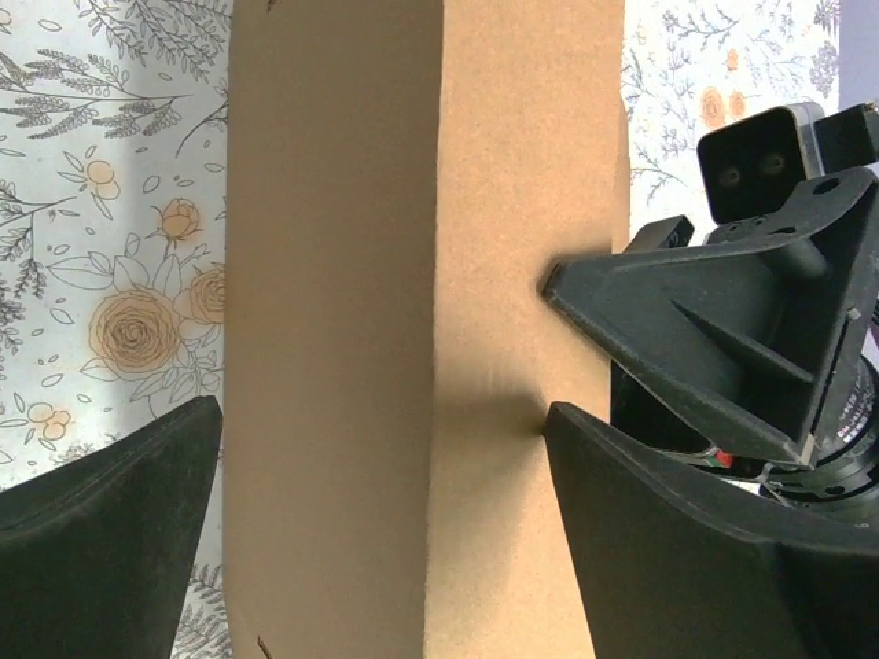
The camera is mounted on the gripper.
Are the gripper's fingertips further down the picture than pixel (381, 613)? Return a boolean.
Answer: false
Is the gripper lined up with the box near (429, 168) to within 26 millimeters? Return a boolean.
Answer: false
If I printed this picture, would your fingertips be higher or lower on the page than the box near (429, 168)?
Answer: lower
